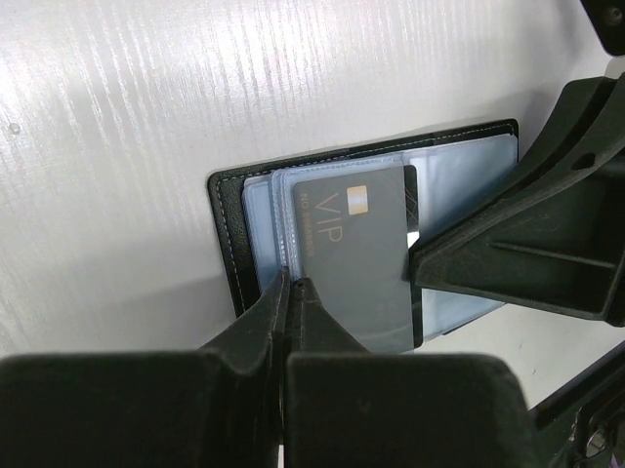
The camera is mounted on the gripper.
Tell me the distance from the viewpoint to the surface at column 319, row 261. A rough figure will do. Roughly 6 inches.
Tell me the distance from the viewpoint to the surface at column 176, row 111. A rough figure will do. Roughly 5 inches.
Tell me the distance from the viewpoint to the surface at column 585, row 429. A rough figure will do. Roughly 13 inches.
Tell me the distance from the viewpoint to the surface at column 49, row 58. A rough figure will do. Roughly 4 inches.
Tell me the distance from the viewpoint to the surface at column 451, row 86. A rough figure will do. Roughly 7 inches.
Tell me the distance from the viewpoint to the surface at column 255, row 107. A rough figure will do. Roughly 5 inches.
